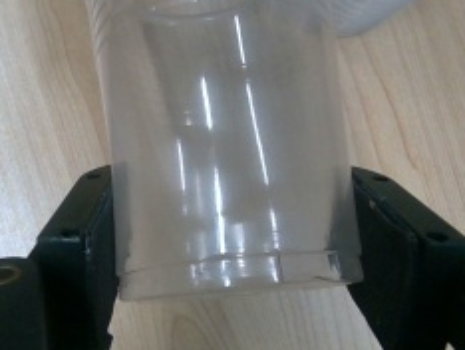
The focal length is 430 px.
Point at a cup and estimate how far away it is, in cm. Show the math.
Pixel: (213, 34)
Edges: (107, 123), (339, 97)
Size in pixels = √((339 − 107)² + (123 − 97)²) = 233 px
Physical size ≈ 4.7 cm
Depth = focal length × physical size ÷ size in pixels = 430 × 4.7 ÷ 233 = 8.7 cm
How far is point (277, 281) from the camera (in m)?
0.076
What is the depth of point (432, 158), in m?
0.209
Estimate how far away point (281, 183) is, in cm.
7.8
